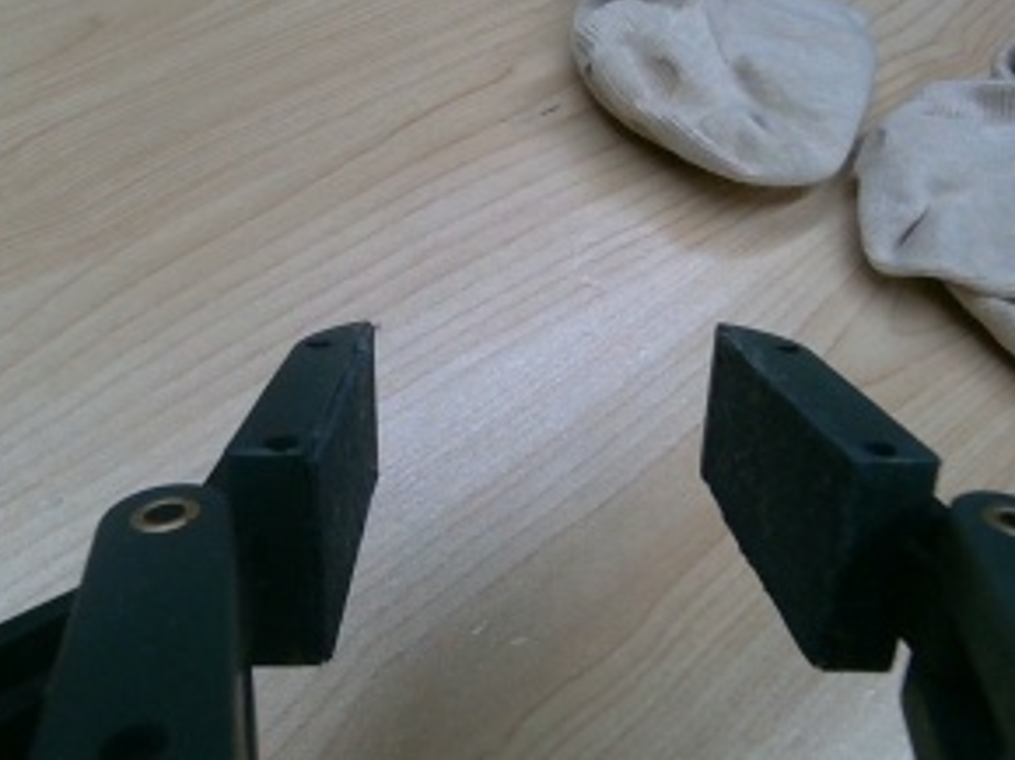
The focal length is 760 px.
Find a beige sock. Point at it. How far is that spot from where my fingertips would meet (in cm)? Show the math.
Where the fingertips would meet: at (534, 390), depth ≈ 11.4 cm
Beige sock: at (722, 61), depth ≈ 21.0 cm
Forward = object depth − fingertip depth = 21.0 − 11.4 = 9.6 cm
Right of the fingertips ≈ 6.1 cm
Down from the fingertips ≈ -8.5 cm
Total distance = √(forward² + right² + down²) = √(9.6² + 6.1² + (-8.5)²) = 14.2 cm
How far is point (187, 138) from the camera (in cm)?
21.1
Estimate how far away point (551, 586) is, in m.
0.145
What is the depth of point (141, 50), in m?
0.232
